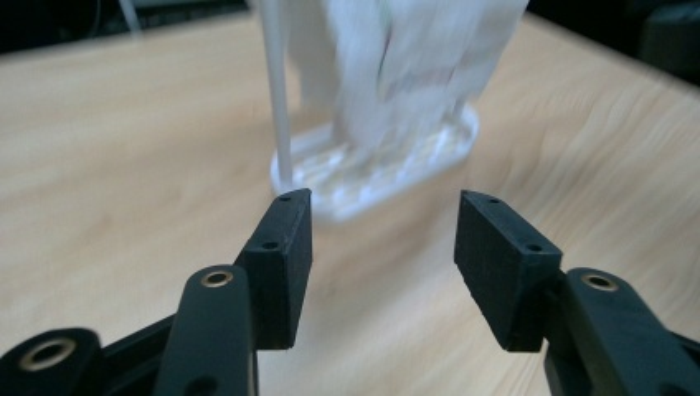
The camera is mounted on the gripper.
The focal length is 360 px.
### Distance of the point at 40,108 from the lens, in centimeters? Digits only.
28.8

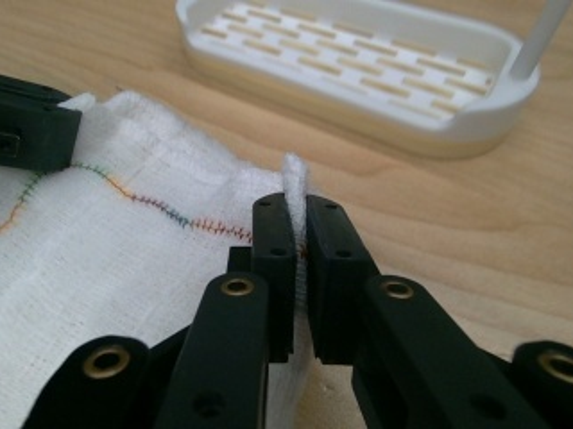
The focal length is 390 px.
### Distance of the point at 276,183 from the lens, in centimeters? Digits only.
12.7

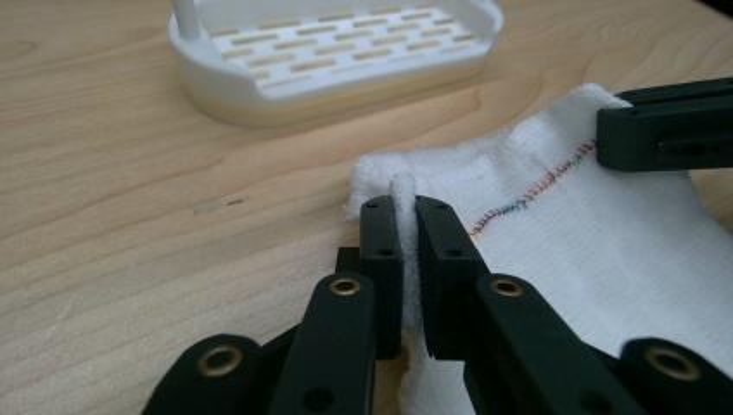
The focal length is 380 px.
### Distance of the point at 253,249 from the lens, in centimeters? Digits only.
12.4

